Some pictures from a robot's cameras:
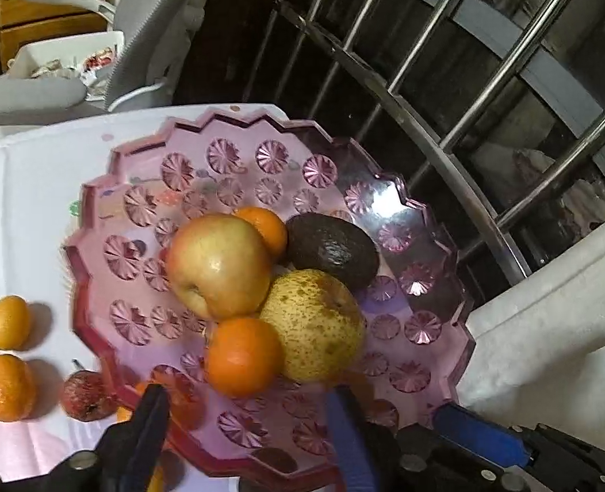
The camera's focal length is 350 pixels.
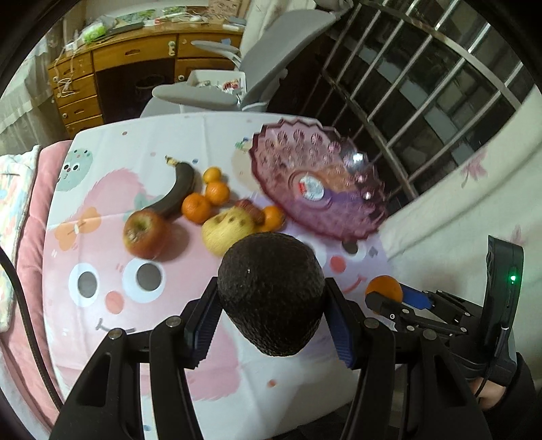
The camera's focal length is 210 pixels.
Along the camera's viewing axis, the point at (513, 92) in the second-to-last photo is 33 centimetres out.
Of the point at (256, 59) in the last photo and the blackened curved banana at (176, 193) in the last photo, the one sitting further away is the point at (256, 59) in the last photo.
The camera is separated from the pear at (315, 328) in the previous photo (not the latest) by 19 centimetres.
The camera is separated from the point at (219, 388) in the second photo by 22 centimetres.
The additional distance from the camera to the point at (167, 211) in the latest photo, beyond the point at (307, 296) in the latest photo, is 20 centimetres.
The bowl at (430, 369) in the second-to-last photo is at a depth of 22 centimetres.
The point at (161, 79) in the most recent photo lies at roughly 110 centimetres from the camera.
